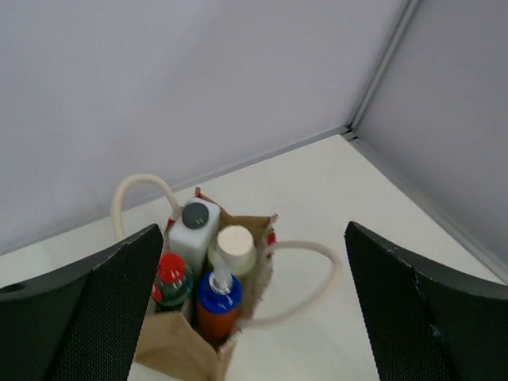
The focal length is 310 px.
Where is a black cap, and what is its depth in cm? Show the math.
Location: (194, 213)
Endpoints: (182, 215), (208, 215)
Size in the image = 208 - 182 = 26 px
Actual size ≈ 3.3 cm
Depth = focal length × actual size / size in the image = 310 × 3.3 / 26 = 39.3 cm
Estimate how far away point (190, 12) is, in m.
0.410
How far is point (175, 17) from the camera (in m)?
0.403
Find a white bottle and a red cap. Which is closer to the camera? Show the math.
White bottle: at (193, 230), depth ≈ 39.7 cm
Red cap: at (171, 265), depth ≈ 32.9 cm
Comparison: 32.9 < 39.7
Closer: red cap
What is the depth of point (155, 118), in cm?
50.2
